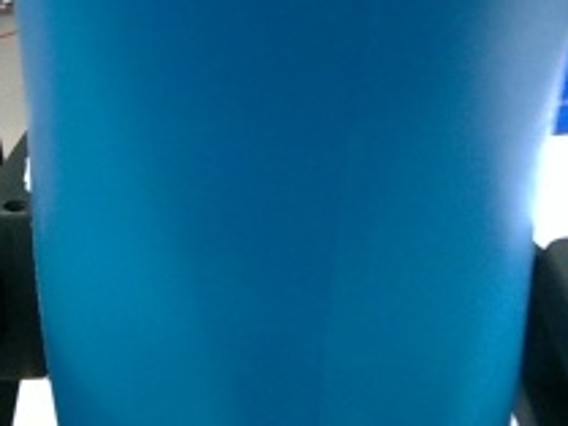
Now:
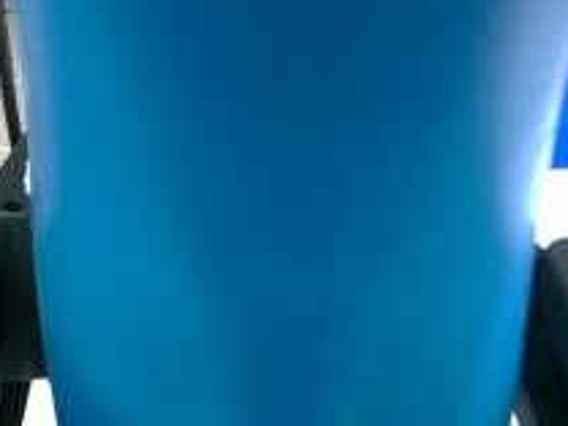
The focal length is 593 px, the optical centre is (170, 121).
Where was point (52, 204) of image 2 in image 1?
on the gripper
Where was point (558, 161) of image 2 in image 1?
hidden
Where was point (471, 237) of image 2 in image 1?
on the gripper
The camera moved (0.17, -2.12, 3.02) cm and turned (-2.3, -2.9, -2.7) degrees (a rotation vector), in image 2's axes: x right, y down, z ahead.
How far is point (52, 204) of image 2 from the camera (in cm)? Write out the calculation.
Same point in image 1: it moves with the camera, so can't triangulate
Depth: about 6.1 cm
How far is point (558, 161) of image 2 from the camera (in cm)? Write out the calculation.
Same point in image 1: hidden, so can't triangulate
Depth: about 36.6 cm
